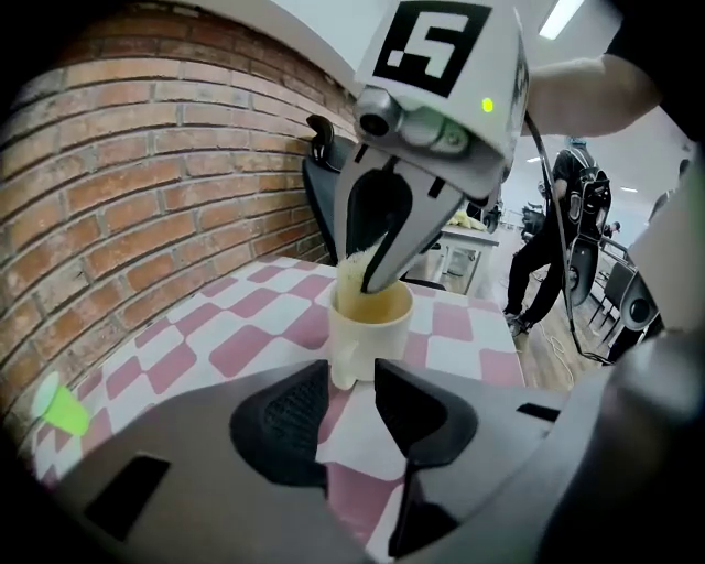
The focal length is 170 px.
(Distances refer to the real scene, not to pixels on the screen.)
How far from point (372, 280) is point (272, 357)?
0.169 m

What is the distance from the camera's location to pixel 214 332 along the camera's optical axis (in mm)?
224

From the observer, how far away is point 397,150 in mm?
97

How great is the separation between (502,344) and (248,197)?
64.0 cm

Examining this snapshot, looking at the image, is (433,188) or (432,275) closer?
(433,188)

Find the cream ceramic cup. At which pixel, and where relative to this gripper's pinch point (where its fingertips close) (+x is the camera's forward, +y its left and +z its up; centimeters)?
(364,336), offset (2.0, -0.1, 0.8)

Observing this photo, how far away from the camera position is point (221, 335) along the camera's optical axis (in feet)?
0.721

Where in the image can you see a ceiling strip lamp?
[564, 14]

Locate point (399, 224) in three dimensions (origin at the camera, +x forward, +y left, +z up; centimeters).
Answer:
(11.2, -3.3, 3.9)

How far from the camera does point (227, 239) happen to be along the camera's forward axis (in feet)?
1.194

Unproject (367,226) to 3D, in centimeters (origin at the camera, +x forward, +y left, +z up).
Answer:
(15.3, -1.4, 5.1)

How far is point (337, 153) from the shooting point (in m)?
0.492

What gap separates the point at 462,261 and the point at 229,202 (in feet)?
8.903

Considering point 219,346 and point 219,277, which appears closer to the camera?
point 219,346

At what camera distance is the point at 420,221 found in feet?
0.340

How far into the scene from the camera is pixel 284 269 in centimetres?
41.5

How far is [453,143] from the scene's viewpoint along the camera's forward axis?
0.067 meters

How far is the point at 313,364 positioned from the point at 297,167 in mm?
637
